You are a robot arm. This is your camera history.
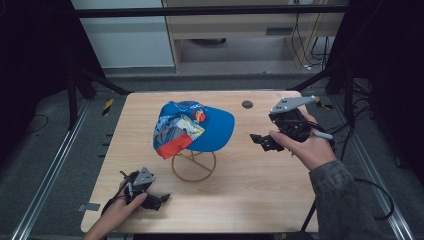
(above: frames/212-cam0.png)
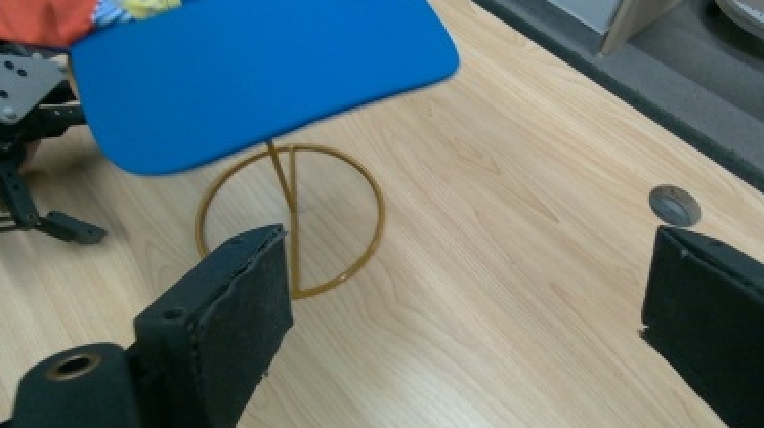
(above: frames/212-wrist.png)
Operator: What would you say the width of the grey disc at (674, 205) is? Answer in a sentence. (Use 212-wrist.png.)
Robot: My estimate is 46 mm.
